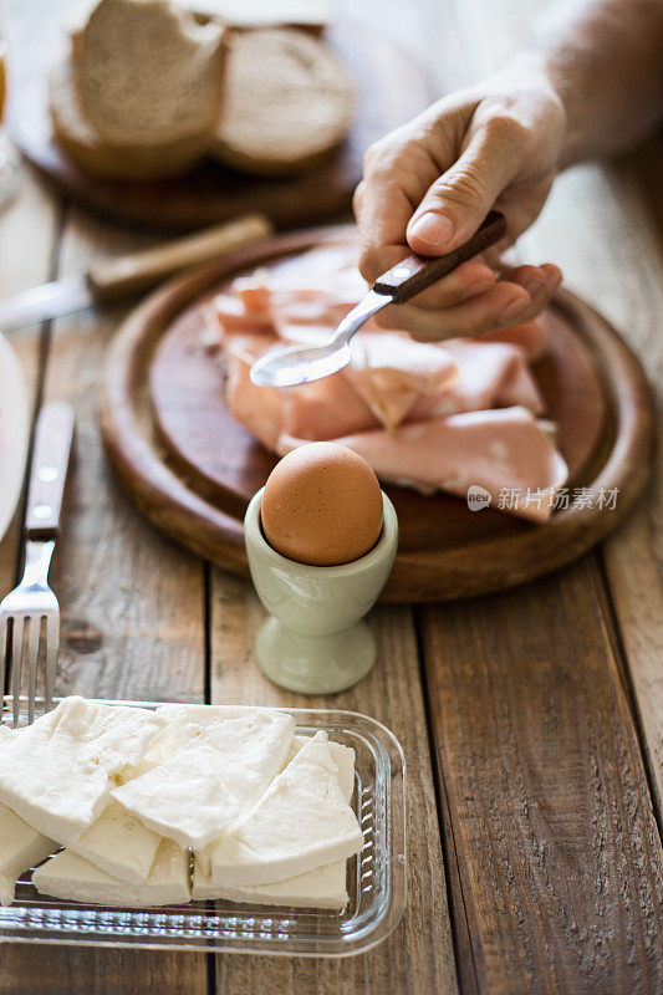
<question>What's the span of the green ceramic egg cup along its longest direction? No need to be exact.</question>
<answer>8 cm</answer>
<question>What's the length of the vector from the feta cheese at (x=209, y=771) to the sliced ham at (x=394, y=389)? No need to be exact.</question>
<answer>19 cm</answer>
